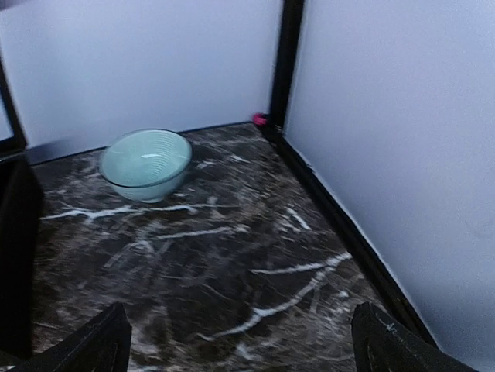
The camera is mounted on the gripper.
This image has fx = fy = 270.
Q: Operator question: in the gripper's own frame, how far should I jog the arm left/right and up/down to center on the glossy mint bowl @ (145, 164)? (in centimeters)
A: Left by 12.6 centimeters, down by 3.0 centimeters.
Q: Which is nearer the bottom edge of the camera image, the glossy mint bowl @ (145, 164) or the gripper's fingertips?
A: The gripper's fingertips.
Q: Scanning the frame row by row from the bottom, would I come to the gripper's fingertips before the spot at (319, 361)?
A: No.
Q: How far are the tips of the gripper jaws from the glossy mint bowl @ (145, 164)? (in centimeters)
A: 28.2 centimeters.
